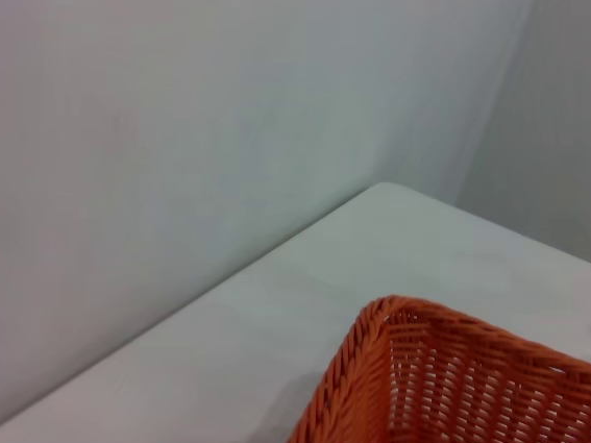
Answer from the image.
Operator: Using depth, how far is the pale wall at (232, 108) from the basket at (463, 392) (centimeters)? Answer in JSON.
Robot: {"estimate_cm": 25.2}
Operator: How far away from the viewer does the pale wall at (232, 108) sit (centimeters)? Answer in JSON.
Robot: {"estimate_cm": 46.2}
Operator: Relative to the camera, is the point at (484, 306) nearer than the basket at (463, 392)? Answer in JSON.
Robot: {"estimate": false}
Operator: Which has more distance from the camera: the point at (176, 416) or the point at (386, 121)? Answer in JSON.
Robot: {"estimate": "point at (386, 121)"}
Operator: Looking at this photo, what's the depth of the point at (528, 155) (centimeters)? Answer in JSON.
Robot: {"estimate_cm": 113.3}
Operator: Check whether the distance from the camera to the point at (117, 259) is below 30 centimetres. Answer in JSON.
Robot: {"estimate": false}
